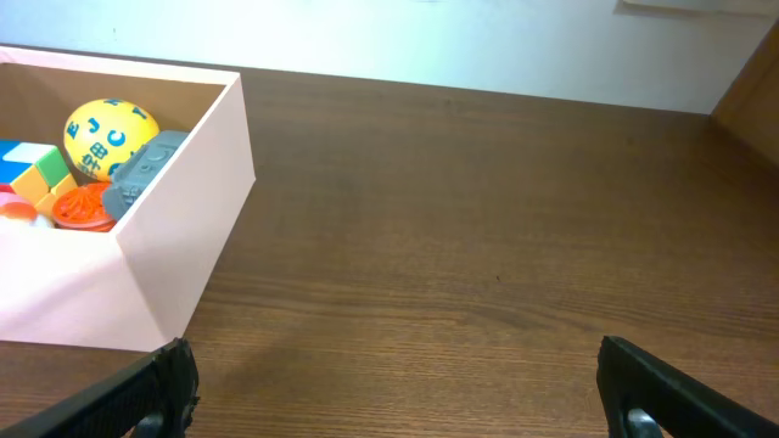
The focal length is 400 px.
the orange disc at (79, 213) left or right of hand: left
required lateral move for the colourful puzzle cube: left
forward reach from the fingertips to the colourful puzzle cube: 19.7cm
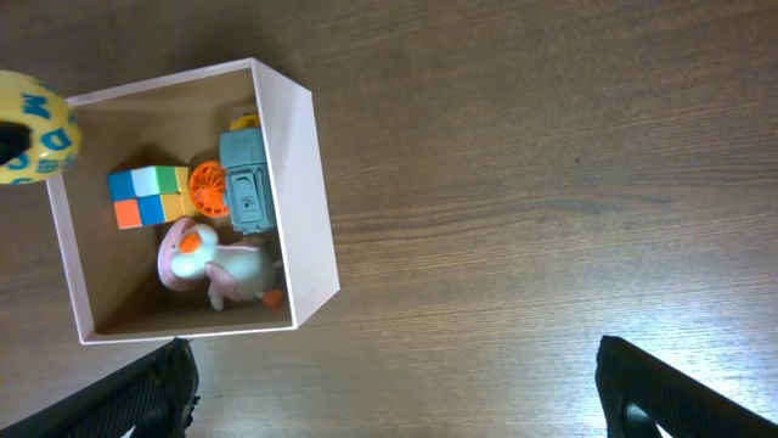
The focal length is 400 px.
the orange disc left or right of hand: left
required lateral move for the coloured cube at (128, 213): left
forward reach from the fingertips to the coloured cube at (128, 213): 24.4cm
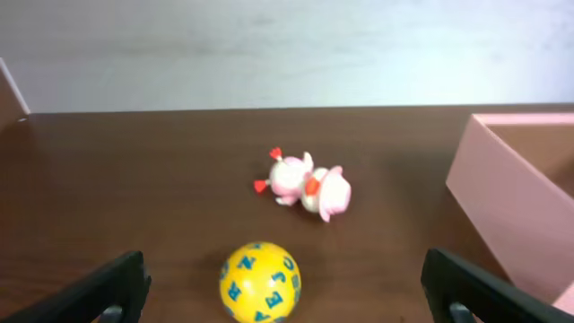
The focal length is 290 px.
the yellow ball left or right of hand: left
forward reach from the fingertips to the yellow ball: 8.7cm
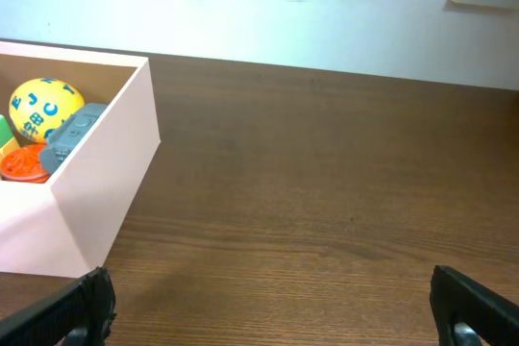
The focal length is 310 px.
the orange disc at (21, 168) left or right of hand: left
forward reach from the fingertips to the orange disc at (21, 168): 18.7cm
